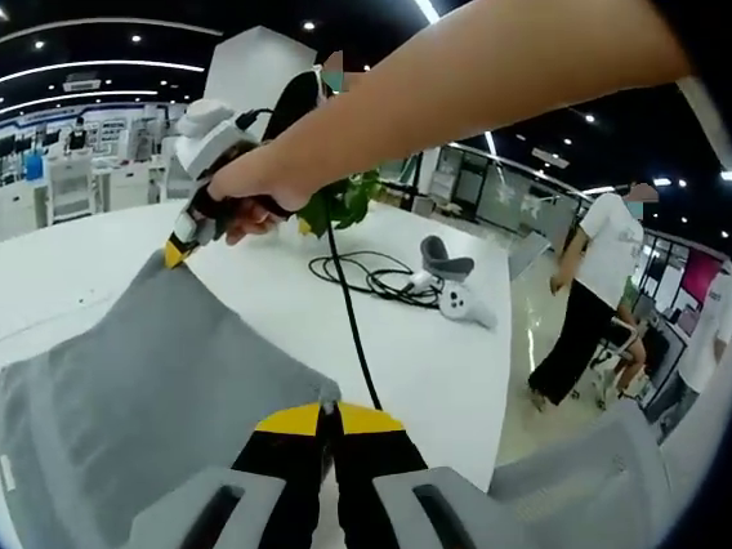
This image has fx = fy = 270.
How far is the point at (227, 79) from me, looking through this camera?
Approx. 101.3 in.

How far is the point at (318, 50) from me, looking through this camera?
Approx. 115.4 in.

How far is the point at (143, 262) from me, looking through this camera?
Approx. 16.8 in.

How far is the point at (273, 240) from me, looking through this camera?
Approx. 27.9 in.

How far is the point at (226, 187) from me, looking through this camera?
Approx. 8.7 in.

